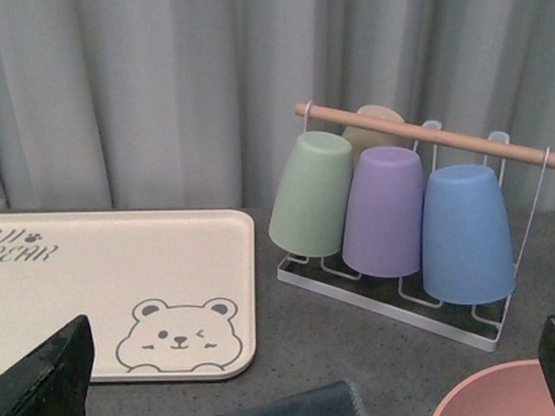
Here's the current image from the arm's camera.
Input: Quick one: depth of pixel x=242, y=367?
Output: 47.4 centimeters
Input: Quick one: depth of pixel x=347, y=322?
Output: 53.9 centimeters
Input: Quick one: depth of pixel x=320, y=44?
Output: 63.3 centimeters
Input: Quick one: depth of pixel x=435, y=40?
Output: 67.6 centimeters
Input: Quick one: depth of pixel x=193, y=347?
Output: 50.0 centimeters
